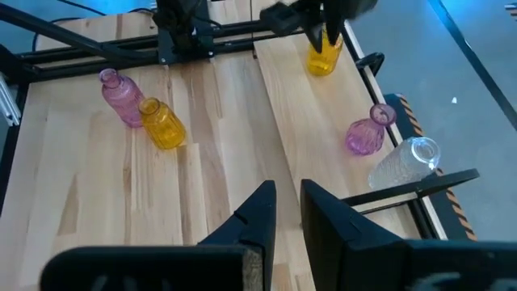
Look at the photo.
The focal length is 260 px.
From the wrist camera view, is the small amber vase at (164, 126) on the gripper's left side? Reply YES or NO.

YES.

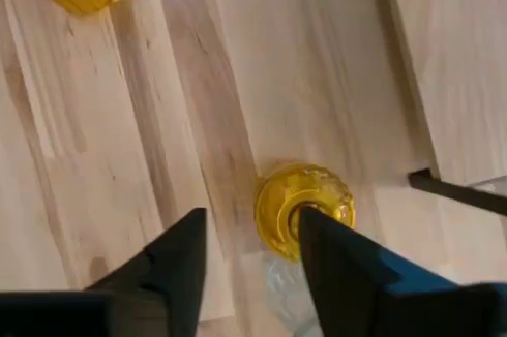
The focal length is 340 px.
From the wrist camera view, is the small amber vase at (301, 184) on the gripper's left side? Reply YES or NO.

NO.

